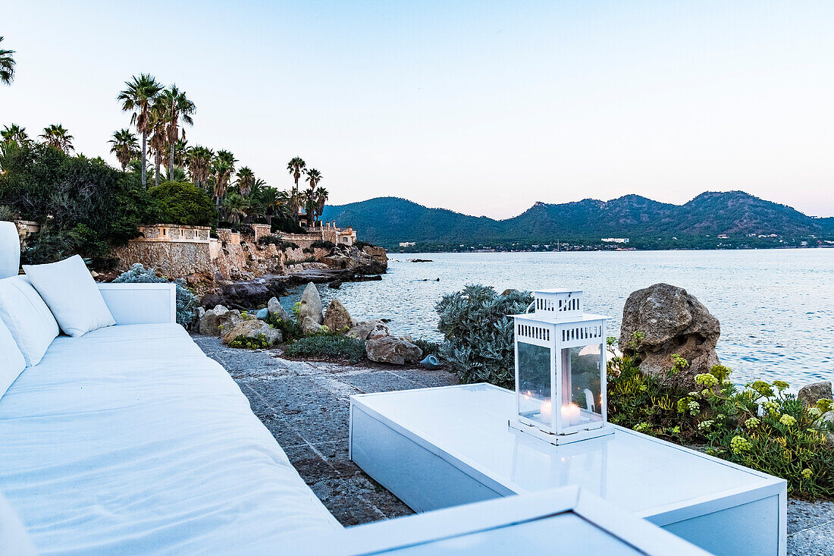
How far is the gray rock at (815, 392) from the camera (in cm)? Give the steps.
Edge pixels: (797, 397), (831, 390)
Real size ~ 26.3 cm
Size in the image = sqrt((831 - 797)**2 + (397 - 390)**2) = 35 px
Focal length ~ 510 px
Distance from the camera = focal length * real size / size in the image = 510 * 26.3 / 35 = 383.2 cm
